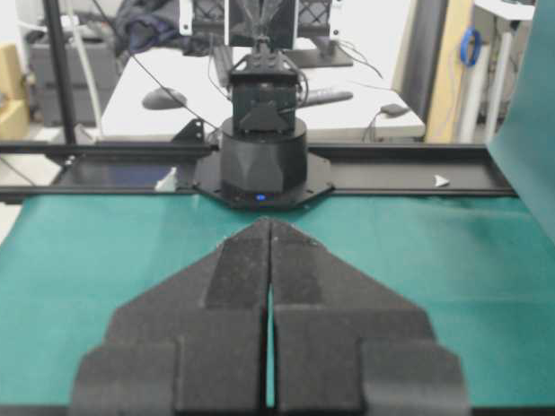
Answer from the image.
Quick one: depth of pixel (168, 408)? 7.7 centimetres.
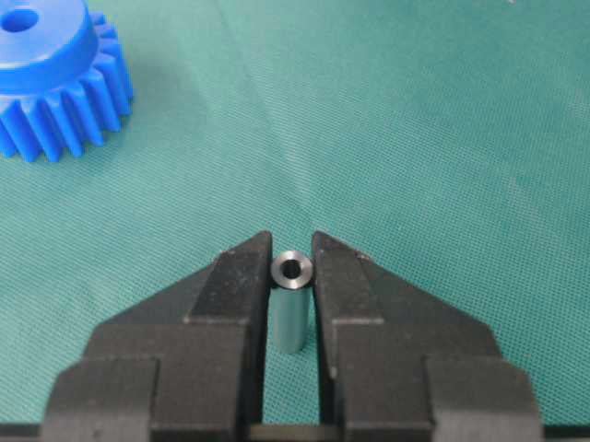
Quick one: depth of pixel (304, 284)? 13.6 centimetres.
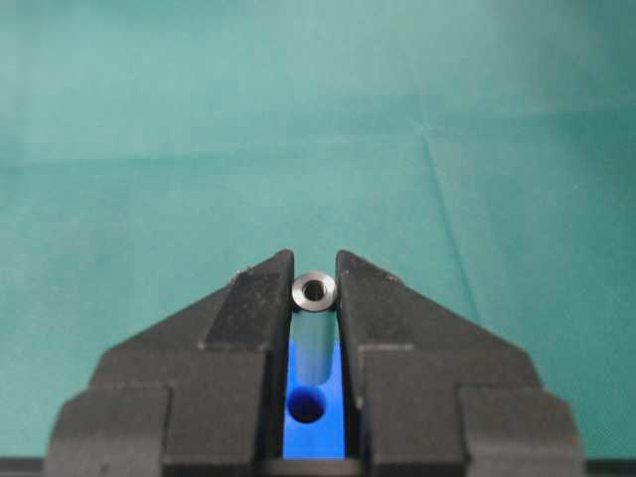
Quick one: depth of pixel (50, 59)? 37.7 centimetres.
